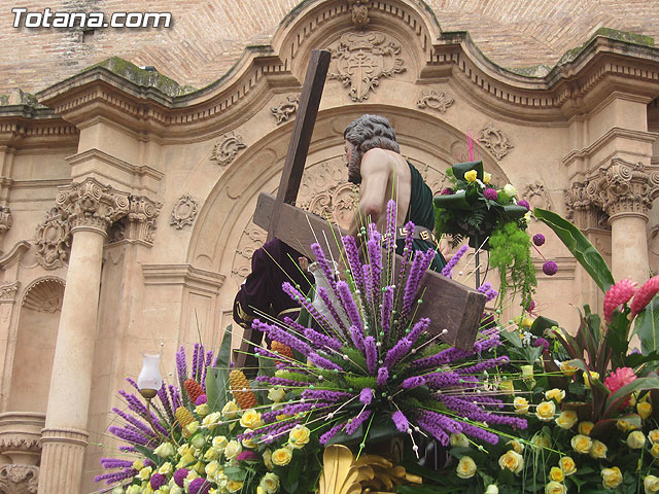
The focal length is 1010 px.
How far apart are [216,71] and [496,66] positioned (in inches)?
182

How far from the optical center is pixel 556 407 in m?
3.83

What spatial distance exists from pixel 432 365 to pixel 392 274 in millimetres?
359

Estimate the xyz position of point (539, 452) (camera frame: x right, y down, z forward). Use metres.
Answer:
(0.77, 0.76, 3.72)

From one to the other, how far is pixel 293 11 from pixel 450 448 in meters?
9.62

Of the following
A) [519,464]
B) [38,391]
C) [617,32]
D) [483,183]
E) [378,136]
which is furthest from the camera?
[38,391]

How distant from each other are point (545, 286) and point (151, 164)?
527 cm

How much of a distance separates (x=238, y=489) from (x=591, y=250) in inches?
67.5

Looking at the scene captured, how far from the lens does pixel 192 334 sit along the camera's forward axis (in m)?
12.4

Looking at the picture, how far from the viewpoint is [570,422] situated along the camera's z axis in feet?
12.1

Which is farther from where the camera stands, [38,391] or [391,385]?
[38,391]

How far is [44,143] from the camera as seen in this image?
1388 centimetres

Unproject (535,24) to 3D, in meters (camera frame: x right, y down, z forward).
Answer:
(2.80, -3.03, 13.73)

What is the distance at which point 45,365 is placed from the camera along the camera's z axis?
44.2 feet

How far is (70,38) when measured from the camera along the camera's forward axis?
16.0m

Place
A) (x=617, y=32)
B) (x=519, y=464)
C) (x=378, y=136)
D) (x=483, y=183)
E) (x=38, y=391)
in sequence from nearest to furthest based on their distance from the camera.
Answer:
1. (x=519, y=464)
2. (x=378, y=136)
3. (x=483, y=183)
4. (x=617, y=32)
5. (x=38, y=391)

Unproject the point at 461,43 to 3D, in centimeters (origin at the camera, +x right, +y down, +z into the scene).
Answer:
(157, -241, 1198)

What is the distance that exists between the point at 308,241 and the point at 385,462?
1.34m

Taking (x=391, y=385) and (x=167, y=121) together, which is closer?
(x=391, y=385)

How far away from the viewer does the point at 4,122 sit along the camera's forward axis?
13.7 metres

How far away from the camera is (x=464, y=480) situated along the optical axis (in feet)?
12.2

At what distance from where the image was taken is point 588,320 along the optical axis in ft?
12.8

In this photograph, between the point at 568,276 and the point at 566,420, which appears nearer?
the point at 566,420
